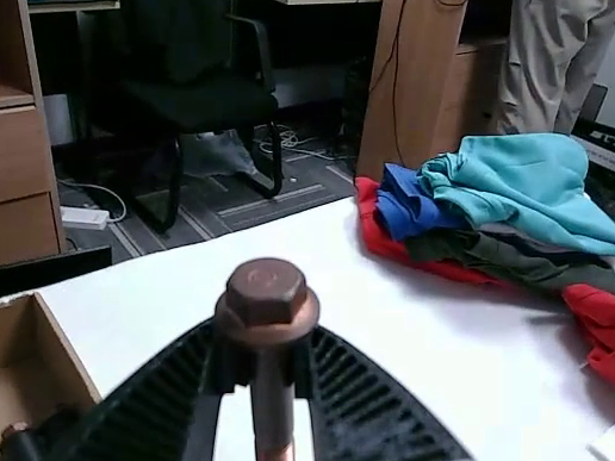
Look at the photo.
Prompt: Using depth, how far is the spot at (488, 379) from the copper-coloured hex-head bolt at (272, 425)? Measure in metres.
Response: About 0.30m

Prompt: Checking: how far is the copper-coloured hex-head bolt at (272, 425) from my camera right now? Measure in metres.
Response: About 0.14m

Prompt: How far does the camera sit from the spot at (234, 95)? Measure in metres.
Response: About 1.80m

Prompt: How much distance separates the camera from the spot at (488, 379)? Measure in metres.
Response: About 0.40m

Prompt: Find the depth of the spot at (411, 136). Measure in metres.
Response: About 2.05m

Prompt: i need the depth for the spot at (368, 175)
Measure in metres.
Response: About 2.31m

